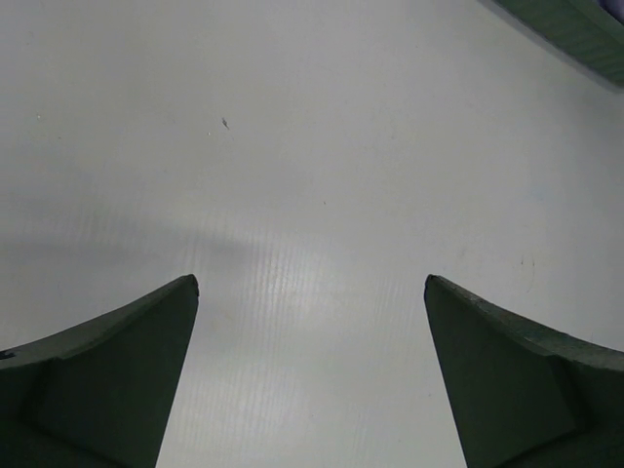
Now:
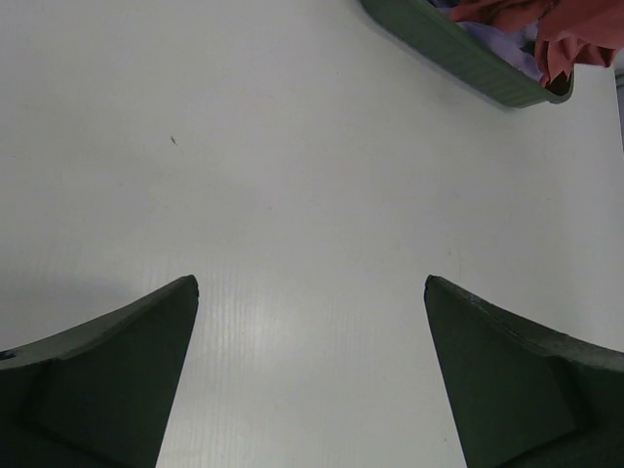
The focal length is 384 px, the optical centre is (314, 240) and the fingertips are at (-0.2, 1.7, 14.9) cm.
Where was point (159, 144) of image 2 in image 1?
[208, 127]
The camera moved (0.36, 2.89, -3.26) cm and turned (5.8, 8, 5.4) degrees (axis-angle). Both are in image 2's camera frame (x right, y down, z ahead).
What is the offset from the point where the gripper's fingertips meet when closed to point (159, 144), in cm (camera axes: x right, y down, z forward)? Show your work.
Match in image 1: (208, 127)
Lens distortion: small
Without the rotation = (208, 127) rotated by (-5.8, -8, -5.4) degrees = (142, 177)
Parallax in y = 177 - 144 = 33 px
Pixels from centre = 177 - 240 = -63 px
Depth = (focal length × move down - pixels from centre × move ahead) / parallax = (384 × 2.89 - (-63) × (-3.26)) / 33 = (1109.76 - 205.38) / 33 = 904.38 / 33 = 27.4 cm
Right of the camera = (x - centre x) × depth / focal length = (159 - 314) × 27.4 / 384 = -11.1 cm
Down from the camera = (y - centre y) × depth / focal length = (144 - 240) × 27.4 / 384 = -6.8 cm
From the fingertips = (right, down, depth) - fingertips = (-11.1, -6.8, 27.4) - (-0.2, 1.7, 14.9) = (-10.9, -8.5, 12.5) cm
If I closed now, would that point be between the fingertips? no
